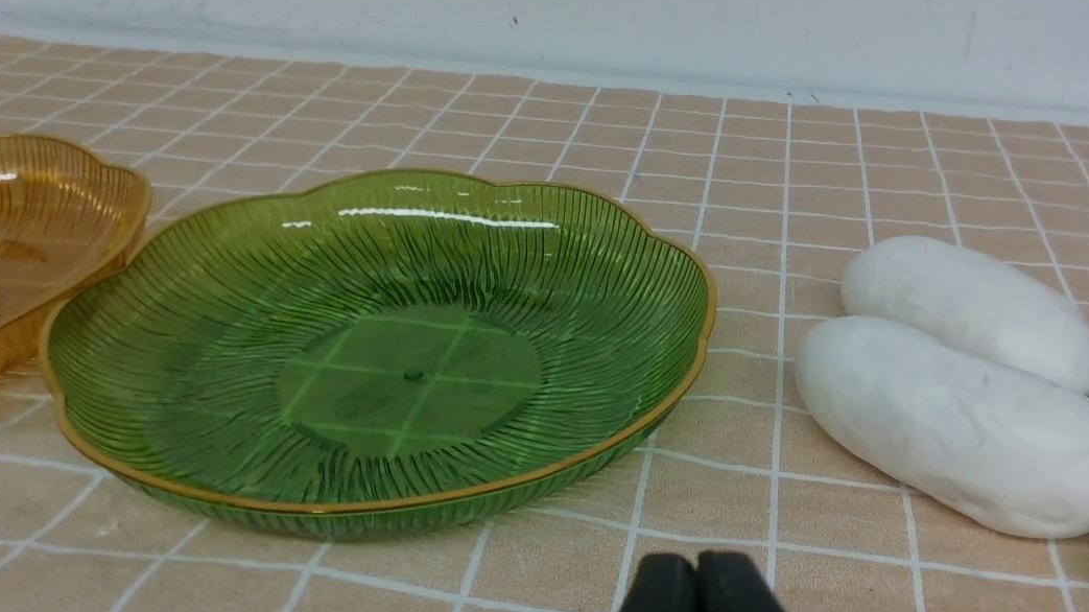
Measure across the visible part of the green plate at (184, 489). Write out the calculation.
Real size ≈ 24.3 cm
Edges: (58, 420), (715, 288)
Apparent size = √((715 − 58)² + (420 − 288)²) = 670 px
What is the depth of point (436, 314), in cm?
44.5
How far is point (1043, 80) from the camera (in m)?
0.73
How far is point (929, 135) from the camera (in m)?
0.69
